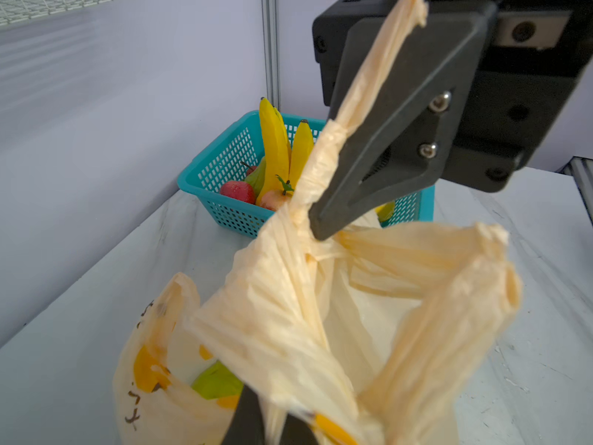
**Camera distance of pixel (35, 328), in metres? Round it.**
0.32 m.

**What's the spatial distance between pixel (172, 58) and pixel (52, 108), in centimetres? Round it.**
22 cm.

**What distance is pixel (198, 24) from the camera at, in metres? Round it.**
0.46 m.

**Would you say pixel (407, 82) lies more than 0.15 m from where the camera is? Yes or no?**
No.

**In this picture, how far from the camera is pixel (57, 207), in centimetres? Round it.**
33 cm.

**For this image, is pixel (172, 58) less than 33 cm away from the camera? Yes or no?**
No.

